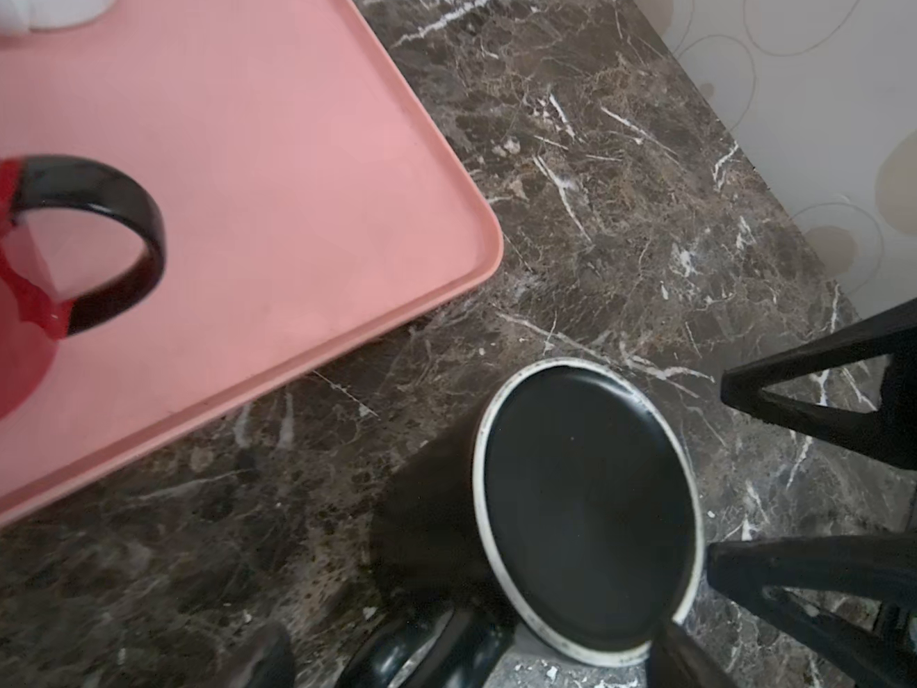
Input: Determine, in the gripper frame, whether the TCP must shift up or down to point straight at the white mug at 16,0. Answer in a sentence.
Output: To aim directly at the white mug at 16,0, the end effector must shift, in its own frame, up.
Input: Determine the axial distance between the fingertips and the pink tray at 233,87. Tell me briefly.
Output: Around 8.4 in to go.
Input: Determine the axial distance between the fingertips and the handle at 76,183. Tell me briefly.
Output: Around 2.4 in to go.
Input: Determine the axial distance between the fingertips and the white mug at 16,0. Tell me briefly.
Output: Around 6.3 in to go.
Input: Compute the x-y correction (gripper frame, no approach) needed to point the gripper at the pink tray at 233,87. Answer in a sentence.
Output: It's 4.7 in to the left and 4.2 in up.
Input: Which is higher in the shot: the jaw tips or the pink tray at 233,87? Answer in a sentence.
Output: In the shot, the pink tray at 233,87 appears higher than the jaw tips.
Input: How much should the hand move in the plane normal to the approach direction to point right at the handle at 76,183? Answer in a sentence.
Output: To center the handle at 76,183 on the tool axis, the gripper moves 3.8 in to the left and 3.0 in up.
